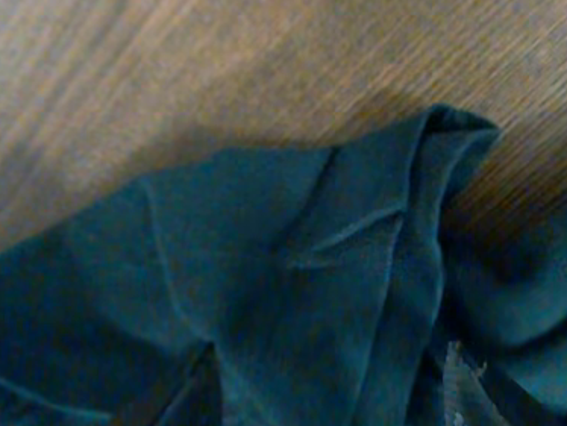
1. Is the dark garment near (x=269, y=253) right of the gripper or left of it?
Left.
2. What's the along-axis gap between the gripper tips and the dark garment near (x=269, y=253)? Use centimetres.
2.8 centimetres.
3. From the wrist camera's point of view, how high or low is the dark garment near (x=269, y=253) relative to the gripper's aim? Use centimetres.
Up: 0.7 centimetres.
